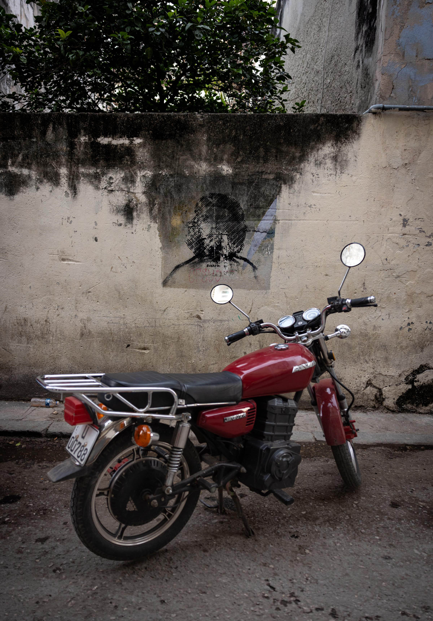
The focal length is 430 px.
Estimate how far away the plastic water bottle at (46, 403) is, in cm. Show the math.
Edges: (30, 402), (59, 403)
Actual size: about 29.0 cm
Size in the image = sqrt((59 - 30)^2 + (403 - 402)^2) = 29 px
Distance from the camera = focal length * actual size / size in the image = 430 * 29.0 / 29 = 430.0 cm
